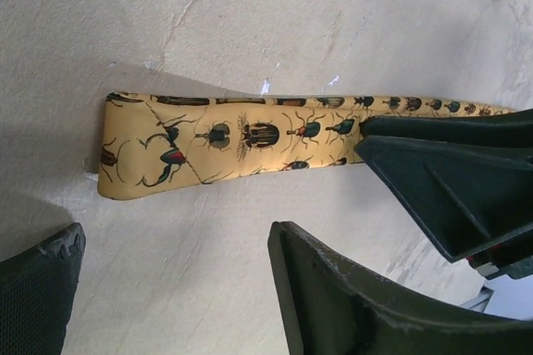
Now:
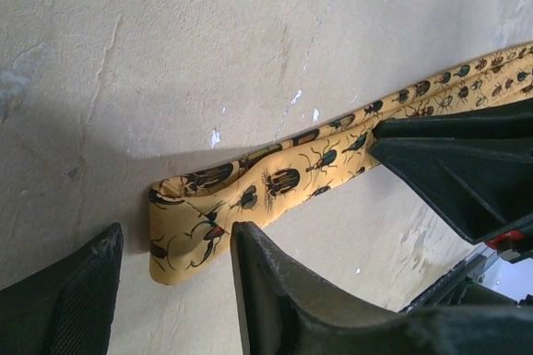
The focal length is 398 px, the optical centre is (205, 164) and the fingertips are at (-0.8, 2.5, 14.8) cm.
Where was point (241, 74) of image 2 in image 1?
[298, 38]
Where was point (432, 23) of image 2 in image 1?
[450, 64]
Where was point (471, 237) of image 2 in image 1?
[451, 254]
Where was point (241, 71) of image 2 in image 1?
[298, 36]
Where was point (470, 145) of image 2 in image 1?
[464, 148]
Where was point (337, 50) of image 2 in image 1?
[373, 52]
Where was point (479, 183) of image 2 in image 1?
[466, 194]
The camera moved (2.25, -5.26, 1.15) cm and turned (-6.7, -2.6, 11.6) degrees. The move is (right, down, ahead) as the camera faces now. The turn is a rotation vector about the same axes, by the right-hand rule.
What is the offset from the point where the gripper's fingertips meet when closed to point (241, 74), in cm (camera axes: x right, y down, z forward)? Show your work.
In image 1: (298, 38)
Lens distortion: small
With the camera's turn undone = (298, 38) rotated by (6.7, 2.6, -11.6) degrees = (288, -36)
Parallax in y = -36 - 74 = -110 px
Pixels from centre = -36 - 164 = -200 px
Depth = (focal length × move down - pixels from centre × move ahead) / parallax = (398 × (-5.26) - (-200) × 1.15) / (-110) = (-2093.48 - (-230)) / (-110) = -1863.48 / (-110) = 16.9 cm
Right of the camera = (x - centre x) × depth / focal length = (241 - 205) × 16.9 / 398 = 1.5 cm
Down from the camera = (y - centre y) × depth / focal length = (74 - 164) × 16.9 / 398 = -3.8 cm
Offset = (right, down, depth) - fingertips = (1.5, -3.8, 16.9) - (-0.8, 2.5, 14.8) = (2.3, -6.3, 2.1) cm
Between the fingers? no
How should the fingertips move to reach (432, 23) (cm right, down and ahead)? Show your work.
In image 1: (450, 64)
Lens distortion: small
With the camera's turn undone = (450, 64) rotated by (6.7, 2.6, -11.6) degrees = (455, -44)
Parallax in y = -44 - 23 = -67 px
Pixels from centre = -44 - 164 = -208 px
Depth = (focal length × move down - pixels from centre × move ahead) / parallax = (398 × (-5.26) - (-208) × 1.15) / (-67) = (-2093.48 - (-239.2)) / (-67) = -1854.28 / (-67) = 27.7 cm
Right of the camera ≈ 16.1 cm
Down from the camera ≈ -9.9 cm
Offset = (right, down, depth) - fingertips = (16.1, -9.9, 27.7) - (-0.8, 2.5, 14.8) = (16.9, -12.4, 12.9) cm
Between the fingers? no
